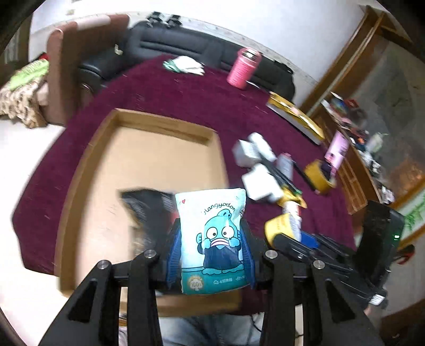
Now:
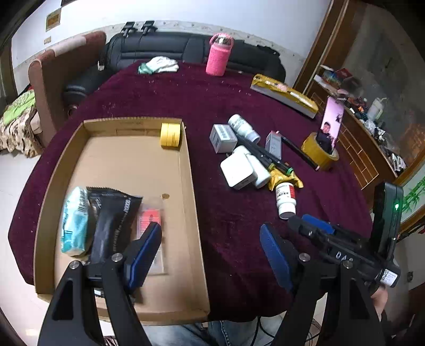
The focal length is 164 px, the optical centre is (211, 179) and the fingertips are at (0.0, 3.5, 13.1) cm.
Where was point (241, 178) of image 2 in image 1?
[262, 193]
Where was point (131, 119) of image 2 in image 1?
[166, 118]
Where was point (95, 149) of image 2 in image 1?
[124, 140]
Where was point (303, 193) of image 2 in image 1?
[304, 212]
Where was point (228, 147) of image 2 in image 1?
[250, 163]
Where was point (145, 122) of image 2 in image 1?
[180, 124]
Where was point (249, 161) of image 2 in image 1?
[269, 180]
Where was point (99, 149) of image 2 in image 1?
[128, 140]
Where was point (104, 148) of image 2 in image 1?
[133, 141]
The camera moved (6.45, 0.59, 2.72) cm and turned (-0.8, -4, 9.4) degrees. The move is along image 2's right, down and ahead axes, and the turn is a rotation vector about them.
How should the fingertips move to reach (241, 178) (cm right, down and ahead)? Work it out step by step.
Same point in image 1: (262, 193)
Lens distortion: small
Corrected for the turn = (262, 193) rotated by (0.8, 4, -9.4) degrees = (276, 181)
Parallax in x = 276 - 241 = 35 px
Pixels from centre = 276 - 211 = 65 px
Depth = (focal length * move right - pixels from centre * move ahead) / parallax = (164 * 6.45 - 65 * 2.72) / 35 = (1057.8 - 176.8) / 35 = 881 / 35 = 25.2 cm
Right of the camera: about 4.8 cm
Down from the camera: about -0.2 cm
Offset = (right, down, depth) - fingertips = (4.8, -0.2, 25.2) - (0.0, 3.5, 13.1) = (4.8, -3.7, 12.1) cm
Between the fingers? no
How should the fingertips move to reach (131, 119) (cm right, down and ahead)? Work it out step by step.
Same point in image 1: (166, 118)
Lens distortion: too large to triangulate
Estimated depth: about 25.5 cm
Right of the camera: about -14.2 cm
Down from the camera: about -10.9 cm
Offset = (right, down, depth) - fingertips = (-14.2, -10.9, 25.5) - (0.0, 3.5, 13.1) = (-14.2, -14.4, 12.4) cm
Between the fingers? no
